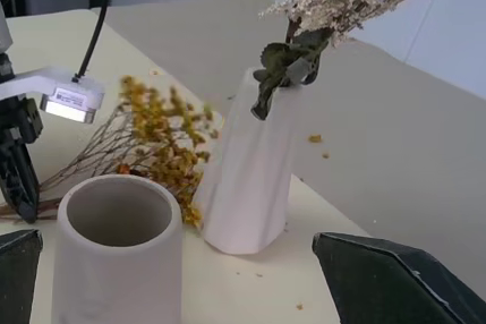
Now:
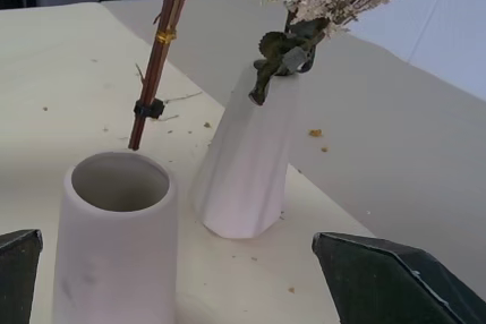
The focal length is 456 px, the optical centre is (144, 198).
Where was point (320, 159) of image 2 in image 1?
[321, 166]
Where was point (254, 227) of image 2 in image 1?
[258, 241]
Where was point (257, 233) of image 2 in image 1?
[261, 248]
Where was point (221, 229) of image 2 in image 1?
[224, 245]
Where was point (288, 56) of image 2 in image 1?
[291, 68]
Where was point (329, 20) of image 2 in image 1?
[333, 30]
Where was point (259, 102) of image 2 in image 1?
[262, 116]
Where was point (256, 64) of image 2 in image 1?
[256, 74]
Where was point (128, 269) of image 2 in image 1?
[131, 304]
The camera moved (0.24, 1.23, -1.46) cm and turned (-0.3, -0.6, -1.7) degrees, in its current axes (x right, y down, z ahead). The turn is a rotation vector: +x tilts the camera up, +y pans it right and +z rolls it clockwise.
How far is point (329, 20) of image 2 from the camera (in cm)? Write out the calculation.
Same point in image 1: (333, 30)
Lens distortion: small
With the camera's turn undone = (333, 30) rotated by (0.3, 0.6, 1.7) degrees = (344, 32)
Disparity in x = 344 − 329 = 15 px
Pixels from centre = 344 − 144 = 200 px
Depth = (focal length × move right − pixels from centre × move ahead) ÷ disparity = (456 × 0.24 − 200 × (-1.46)) ÷ 15 = (109.44 − (-292)) ÷ 15 = 401.44 ÷ 15 = 26.8 cm
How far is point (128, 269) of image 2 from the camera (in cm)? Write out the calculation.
Same point in image 1: (131, 304)
Lens distortion: small
With the camera's turn undone = (131, 304) rotated by (0.3, 0.6, 1.7) degrees = (133, 301)
Disparity in y = 301 − 269 = 32 px
Pixels from centre = 301 − 198 = 103 px
Depth = (focal length × move down − pixels from centre × move ahead) ÷ disparity = (456 × 1.23 − 103 × (-1.46)) ÷ 32 = (560.88 − (-150.38)) ÷ 32 = 711.26 ÷ 32 = 22.2 cm
